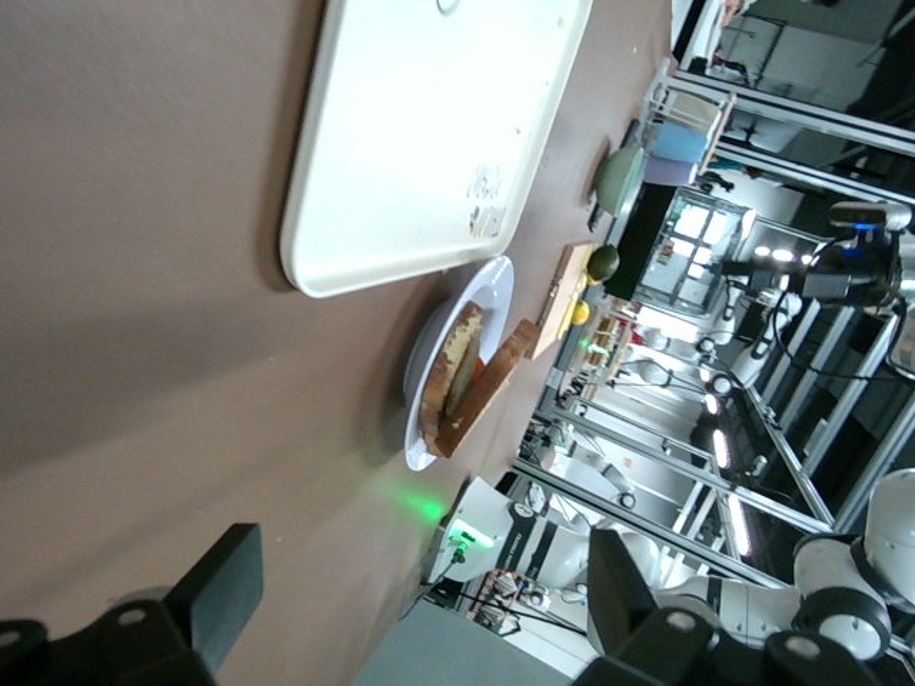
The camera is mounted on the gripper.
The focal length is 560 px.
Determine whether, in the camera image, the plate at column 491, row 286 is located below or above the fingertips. Above.
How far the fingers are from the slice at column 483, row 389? 27.9 cm.
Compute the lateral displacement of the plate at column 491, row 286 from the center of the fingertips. Right by 3.7 cm.
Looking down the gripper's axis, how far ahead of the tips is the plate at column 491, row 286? 37.1 cm.
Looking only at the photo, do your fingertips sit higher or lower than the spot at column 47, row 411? Lower.
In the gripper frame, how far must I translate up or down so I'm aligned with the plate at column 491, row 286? Up by 8.9 cm.
